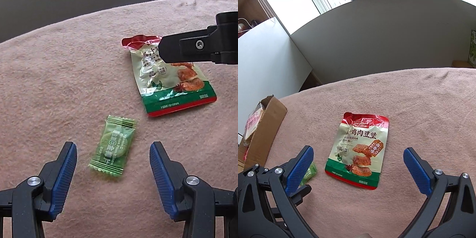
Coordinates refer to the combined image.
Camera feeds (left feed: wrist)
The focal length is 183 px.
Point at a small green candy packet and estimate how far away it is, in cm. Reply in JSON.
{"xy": [113, 147], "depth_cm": 13.2}
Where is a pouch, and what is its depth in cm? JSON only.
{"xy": [169, 77], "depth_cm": 16.3}
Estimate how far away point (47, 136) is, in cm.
14.2
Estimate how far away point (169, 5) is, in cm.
26.8
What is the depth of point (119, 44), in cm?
20.5
